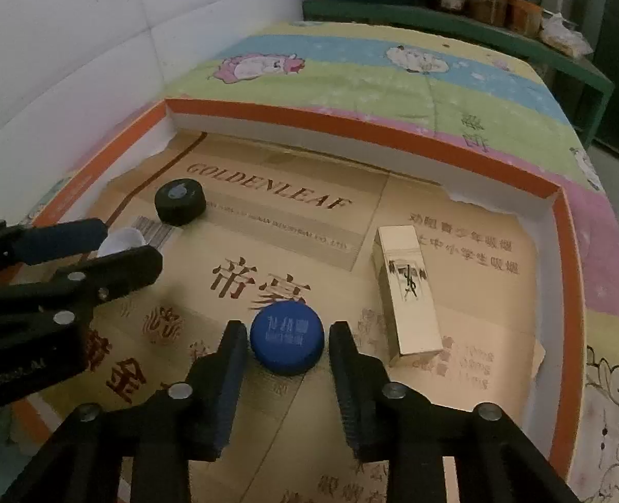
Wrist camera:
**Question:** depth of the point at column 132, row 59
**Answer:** 27.3 centimeters

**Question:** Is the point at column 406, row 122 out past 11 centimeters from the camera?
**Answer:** yep

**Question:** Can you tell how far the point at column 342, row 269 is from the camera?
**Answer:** 15.3 centimeters

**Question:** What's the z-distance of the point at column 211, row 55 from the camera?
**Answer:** 39.7 centimeters

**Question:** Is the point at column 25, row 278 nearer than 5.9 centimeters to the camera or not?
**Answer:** nope

